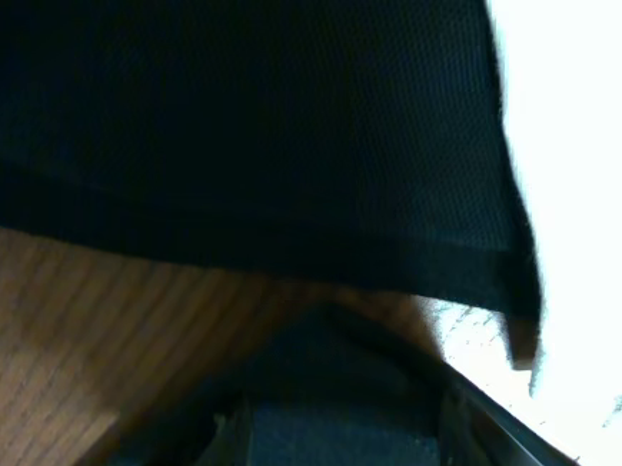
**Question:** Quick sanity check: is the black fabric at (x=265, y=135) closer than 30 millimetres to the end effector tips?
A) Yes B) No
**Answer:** B

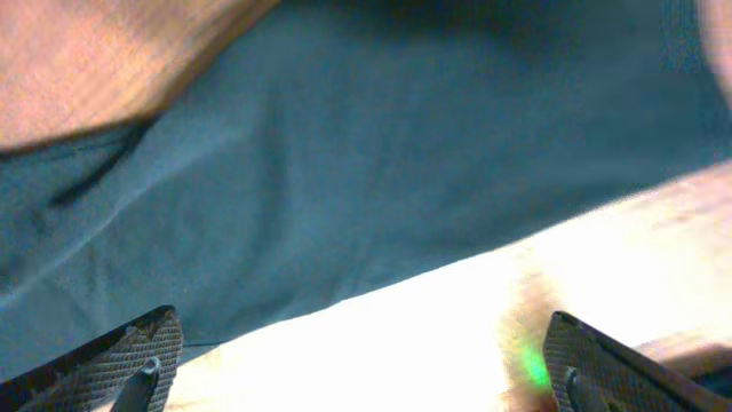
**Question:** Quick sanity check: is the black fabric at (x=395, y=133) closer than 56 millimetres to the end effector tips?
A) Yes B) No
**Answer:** B

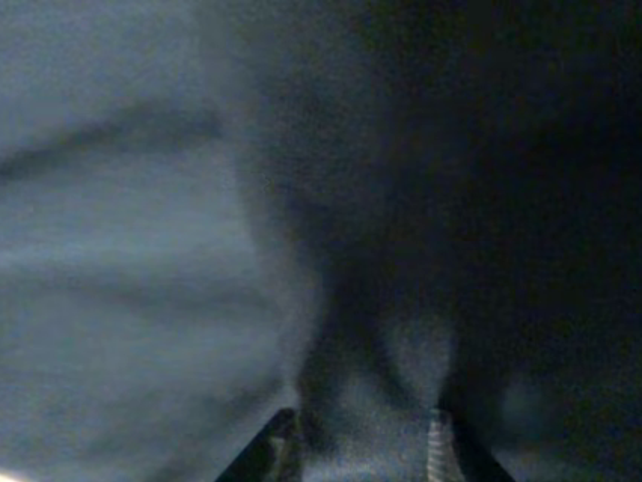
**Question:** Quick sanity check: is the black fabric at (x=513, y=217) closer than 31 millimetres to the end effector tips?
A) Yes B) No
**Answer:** B

